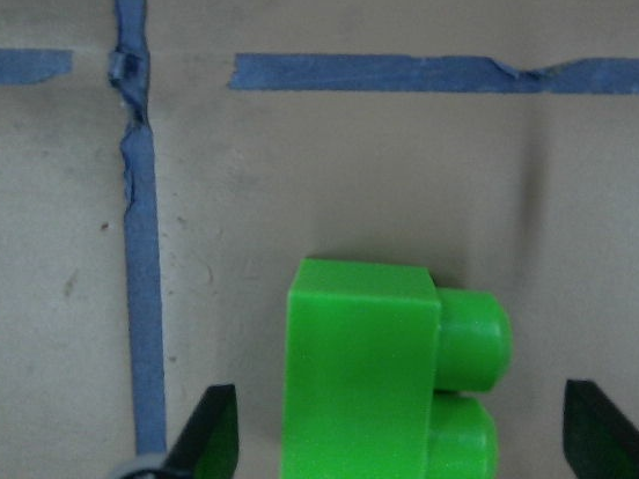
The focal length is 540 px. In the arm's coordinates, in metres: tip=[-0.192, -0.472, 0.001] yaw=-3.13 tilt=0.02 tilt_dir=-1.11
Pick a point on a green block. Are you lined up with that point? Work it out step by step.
Green block: pixel (380, 339)
Spot straight below the gripper: (397, 395)
Gap right in the image ≈ -0.006 m
Gap up in the image ≈ 0.027 m
Image right, in the arm's axes = (cos(yaw), sin(yaw)) = (cos(-3.13), sin(-3.13)) = (-1.000, -0.012)
Image up, in the arm's axes = (-sin(yaw), cos(yaw)) = (0.012, -1.000)
Move = gap right × image right + gap up × image up = -0.006 × (-1.000, -0.012) + 0.027 × (0.012, -1.000) = (0.006, -0.027) m
Target = tip + move = (-0.192, -0.472) + (0.006, -0.027) = (-0.186, -0.499) m
Distance to move = √(0.006² + (-0.027)²) = 0.028 m
Lined up (within 0.02 m)? 0.028 ≥ 0.02, so no
